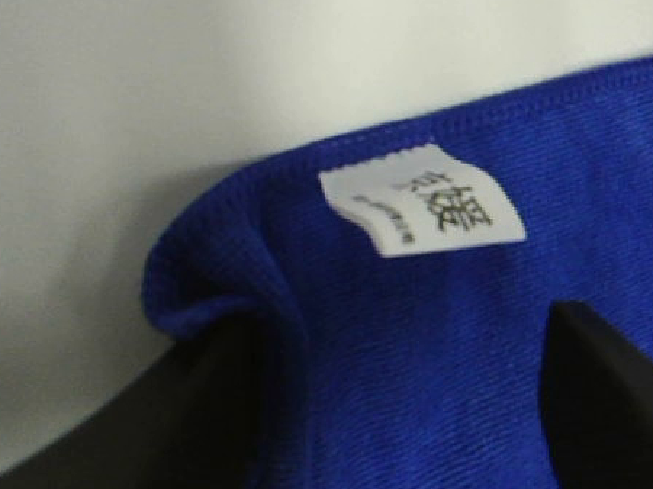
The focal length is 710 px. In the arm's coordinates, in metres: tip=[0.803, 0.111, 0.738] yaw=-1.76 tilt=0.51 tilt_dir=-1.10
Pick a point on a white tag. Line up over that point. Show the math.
White tag: pixel (421, 211)
Going straight down, the gripper lands at: (361, 336)
Error right in the image ≈ 0.000 m
Error up in the image ≈ 0.026 m
Image right, in the arm's axes = (cos(yaw), sin(yaw)) = (cos(-1.76), sin(-1.76)) = (-0.188, -0.982)
Image up, in the arm's axes = (-sin(yaw), cos(yaw)) = (0.982, -0.188)
Move = error right * image right + error up * image up = 0.000 * (-0.188, -0.982) + 0.026 * (0.982, -0.188) = (0.026, -0.005) m
Goal = tip + move = (0.803, 0.111) + (0.026, -0.005) = (0.829, 0.106) m
Length of the move = sqrt(0.026^2 + (-0.005)^2) = 0.026 m
Lined up before moving (within 0.02 m)? 0.026 >= 0.02, so no
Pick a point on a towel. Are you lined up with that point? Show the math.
Towel: pixel (629, 202)
Going straight down, the gripper lands at: (361, 336)
Error right in the image ≈ 0.065 m
Error up in the image ≈ 0.024 m
Image right, in the arm's axes = (cos(yaw), sin(yaw)) = (cos(-1.76), sin(-1.76)) = (-0.188, -0.982)
Image up, in the arm's axes = (-sin(yaw), cos(yaw)) = (0.982, -0.188)
Move = error right * image right + error up * image up = 0.065 * (-0.188, -0.982) + 0.024 * (0.982, -0.188) = (0.011, -0.068) m
Goal = tip + move = (0.803, 0.111) + (0.011, -0.068) = (0.814, 0.043) m
Length of the move = sqrt(0.011^2 + (-0.068)^2) = 0.069 m
Lined up (within 0.02 m)? 0.069 >= 0.02, so no
